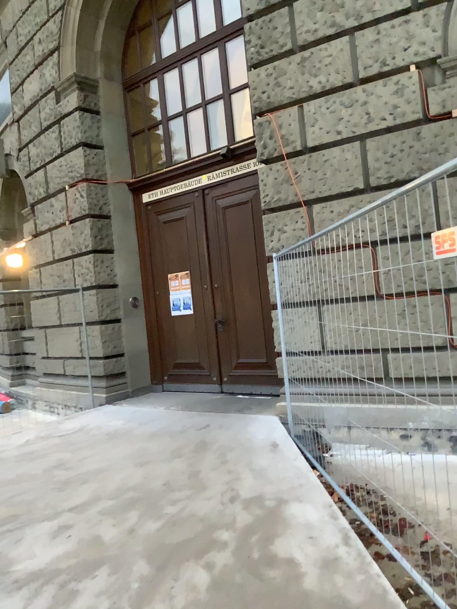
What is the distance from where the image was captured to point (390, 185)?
4.59 metres

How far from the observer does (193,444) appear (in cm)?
466

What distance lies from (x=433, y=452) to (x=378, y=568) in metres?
1.03

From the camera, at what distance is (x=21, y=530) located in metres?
3.25

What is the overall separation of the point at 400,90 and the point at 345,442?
324 cm

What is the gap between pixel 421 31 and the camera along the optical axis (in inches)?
177

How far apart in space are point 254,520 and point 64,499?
148 cm

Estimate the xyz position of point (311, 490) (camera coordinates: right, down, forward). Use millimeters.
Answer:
(575, 1310, 3443)

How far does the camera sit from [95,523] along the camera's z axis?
325 centimetres

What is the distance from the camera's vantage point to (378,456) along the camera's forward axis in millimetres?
2650

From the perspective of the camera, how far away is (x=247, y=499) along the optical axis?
3.41 m

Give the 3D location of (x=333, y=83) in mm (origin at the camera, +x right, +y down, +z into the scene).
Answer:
(1029, -2089, 4918)

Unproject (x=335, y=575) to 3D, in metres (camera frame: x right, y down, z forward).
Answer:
(0.53, 1.36, 2.48)

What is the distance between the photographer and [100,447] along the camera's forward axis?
481 cm

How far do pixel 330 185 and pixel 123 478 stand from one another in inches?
128

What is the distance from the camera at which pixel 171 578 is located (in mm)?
2553
